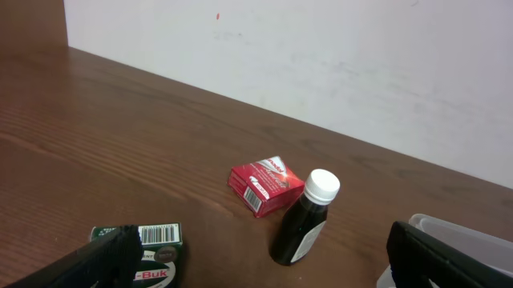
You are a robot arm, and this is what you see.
<question>how far to strafe and how far to raise or lower to aim at the green box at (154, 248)
Answer in centimeters. Roughly is fine. Format: JSON Use signs: + is right and up.</question>
<answer>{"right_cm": -8, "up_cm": -9}</answer>
<question>How should I move, left or right, to get my gripper in line with the red packet? Format: JSON</question>
<answer>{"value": "right"}</answer>
<question>Is it a move to the right to line the TCP up with the upright bottle? Format: JSON</question>
<answer>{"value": true}</answer>
<question>Suppose you drive the end effector forward by 6 centimetres. Would you still come up short of the green box? Format: JSON</question>
<answer>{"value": true}</answer>
<question>Question for the scene: gripper goes 50 centimetres ahead in its facing direction — is the red packet still beyond it? Format: JSON</question>
<answer>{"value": false}</answer>
